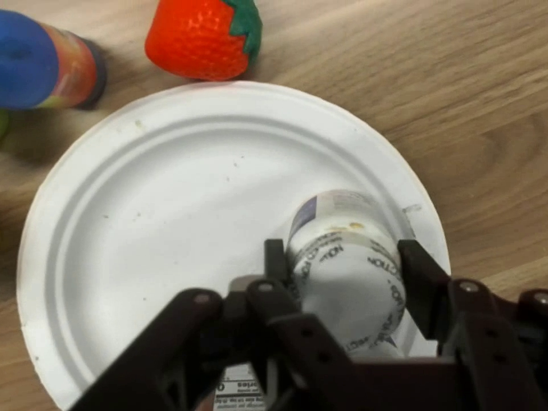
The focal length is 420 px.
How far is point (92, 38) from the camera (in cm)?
20.1
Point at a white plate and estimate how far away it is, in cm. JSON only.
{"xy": [181, 183], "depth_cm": 21.5}
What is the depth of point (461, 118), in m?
0.210
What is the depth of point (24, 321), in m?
0.213
